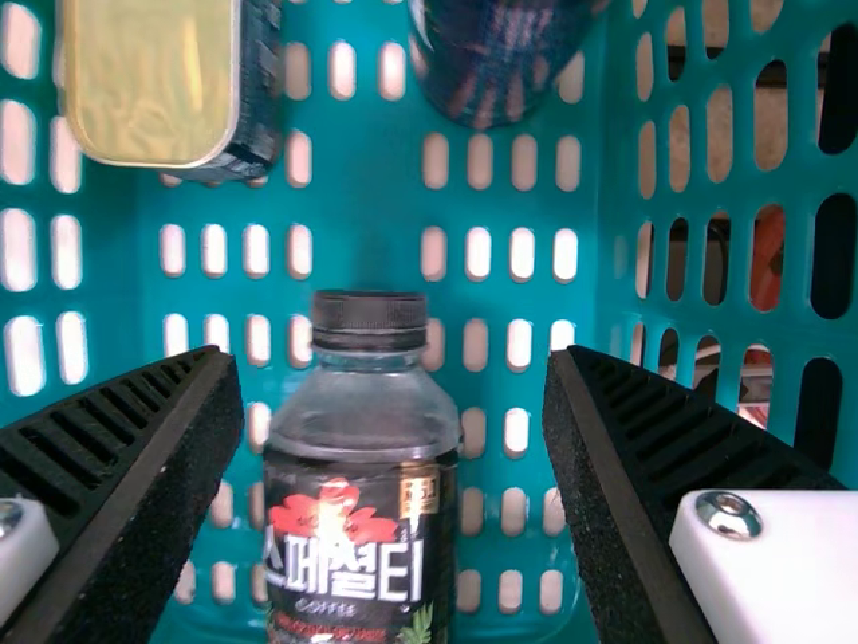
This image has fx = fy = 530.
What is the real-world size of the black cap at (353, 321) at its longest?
3.8 centimeters
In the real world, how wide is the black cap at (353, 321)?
1.8 centimeters
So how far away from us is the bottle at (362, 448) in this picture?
15.6 centimeters
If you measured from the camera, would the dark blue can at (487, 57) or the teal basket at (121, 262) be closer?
the dark blue can
